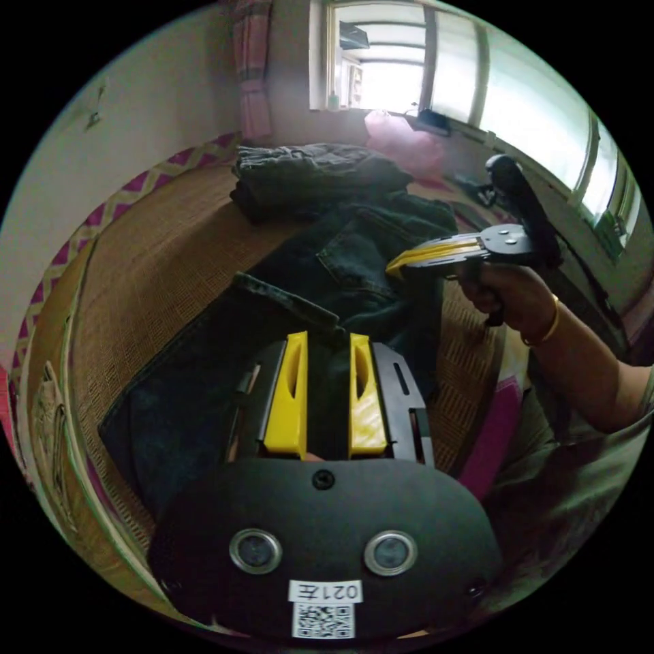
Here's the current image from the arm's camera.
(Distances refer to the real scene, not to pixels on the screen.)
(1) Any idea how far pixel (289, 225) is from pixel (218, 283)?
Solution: 10.7in
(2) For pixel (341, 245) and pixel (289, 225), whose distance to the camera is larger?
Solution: pixel (289, 225)
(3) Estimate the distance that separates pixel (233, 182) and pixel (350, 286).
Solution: 40.8in
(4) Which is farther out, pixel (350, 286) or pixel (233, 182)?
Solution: pixel (233, 182)
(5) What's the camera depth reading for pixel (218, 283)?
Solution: 16.2in
